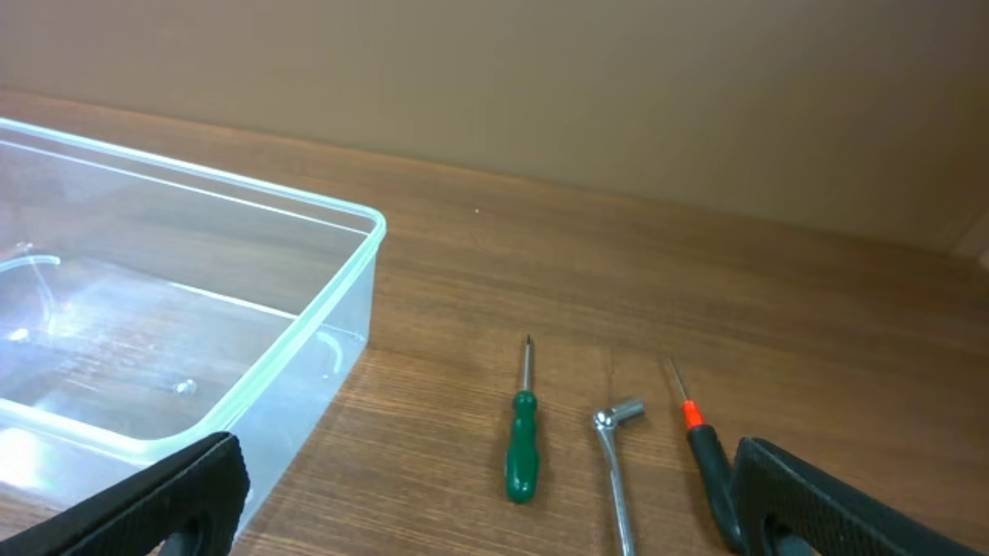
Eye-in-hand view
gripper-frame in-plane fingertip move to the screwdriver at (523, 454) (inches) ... 0.7 to the right, 5.3 down
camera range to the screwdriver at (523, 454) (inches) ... 11.0
